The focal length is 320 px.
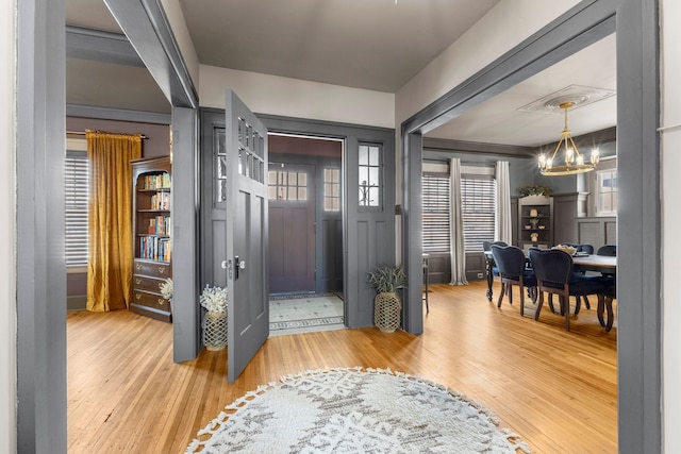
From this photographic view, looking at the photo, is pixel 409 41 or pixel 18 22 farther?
pixel 409 41

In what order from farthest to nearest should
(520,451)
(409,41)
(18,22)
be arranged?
(409,41) > (520,451) > (18,22)

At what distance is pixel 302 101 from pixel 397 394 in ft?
10.0

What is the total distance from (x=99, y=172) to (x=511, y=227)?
7.49 meters

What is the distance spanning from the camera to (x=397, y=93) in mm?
3867

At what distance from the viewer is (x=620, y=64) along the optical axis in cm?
146

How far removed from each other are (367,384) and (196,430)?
119 cm

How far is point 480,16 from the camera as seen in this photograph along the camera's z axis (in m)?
2.50

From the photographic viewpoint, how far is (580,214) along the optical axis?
620cm

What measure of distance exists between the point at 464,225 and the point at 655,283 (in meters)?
5.53

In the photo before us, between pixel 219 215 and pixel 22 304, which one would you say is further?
pixel 219 215

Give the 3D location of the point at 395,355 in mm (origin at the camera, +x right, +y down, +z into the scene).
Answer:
(515, 1209, 2975)

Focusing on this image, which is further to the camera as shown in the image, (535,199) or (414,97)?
(535,199)

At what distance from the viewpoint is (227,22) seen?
8.49ft

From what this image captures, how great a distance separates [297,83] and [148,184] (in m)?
2.62

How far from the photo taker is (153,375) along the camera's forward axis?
8.49 ft

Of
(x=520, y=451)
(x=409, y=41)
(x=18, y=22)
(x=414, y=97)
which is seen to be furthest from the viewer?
(x=414, y=97)

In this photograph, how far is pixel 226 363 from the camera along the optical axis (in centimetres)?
281

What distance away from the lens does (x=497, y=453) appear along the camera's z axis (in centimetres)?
168

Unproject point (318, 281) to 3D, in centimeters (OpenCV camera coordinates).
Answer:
(-38, 95, 552)

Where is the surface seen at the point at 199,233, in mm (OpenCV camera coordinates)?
(-1392, 63, 3129)

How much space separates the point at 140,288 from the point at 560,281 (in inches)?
211

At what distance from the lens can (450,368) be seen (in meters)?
2.71
